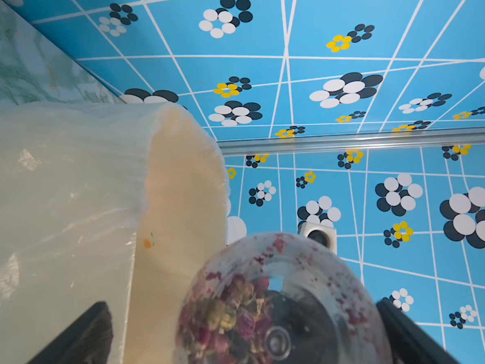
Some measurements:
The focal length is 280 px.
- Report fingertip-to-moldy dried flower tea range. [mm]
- 13 mm away.
